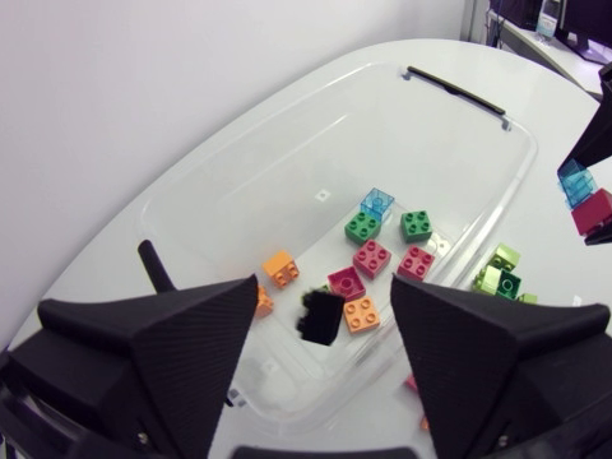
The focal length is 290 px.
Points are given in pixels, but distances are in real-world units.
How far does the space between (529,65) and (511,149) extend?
0.728m

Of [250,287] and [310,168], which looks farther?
[310,168]

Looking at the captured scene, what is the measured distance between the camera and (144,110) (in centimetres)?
39.3

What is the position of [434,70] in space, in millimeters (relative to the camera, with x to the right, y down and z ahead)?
(296, -367, 551)

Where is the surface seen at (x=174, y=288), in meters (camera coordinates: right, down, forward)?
(-0.074, 0.034, 0.148)

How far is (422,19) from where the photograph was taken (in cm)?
79.4

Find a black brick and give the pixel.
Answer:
(320, 318)

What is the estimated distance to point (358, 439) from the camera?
231 mm

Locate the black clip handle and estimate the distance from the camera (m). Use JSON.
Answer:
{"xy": [454, 91], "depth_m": 0.213}

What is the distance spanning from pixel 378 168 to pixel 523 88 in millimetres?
518

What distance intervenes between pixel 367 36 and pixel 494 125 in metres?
0.644

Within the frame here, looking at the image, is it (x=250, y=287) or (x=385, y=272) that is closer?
(x=250, y=287)

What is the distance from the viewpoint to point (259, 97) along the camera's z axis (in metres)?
0.555

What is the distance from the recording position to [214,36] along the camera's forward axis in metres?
0.399

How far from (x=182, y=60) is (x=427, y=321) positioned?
49.9cm

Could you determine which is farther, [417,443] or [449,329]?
[417,443]

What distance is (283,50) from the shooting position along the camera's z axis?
52.0 cm

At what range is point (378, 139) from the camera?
33.2 cm

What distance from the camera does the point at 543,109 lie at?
446 millimetres
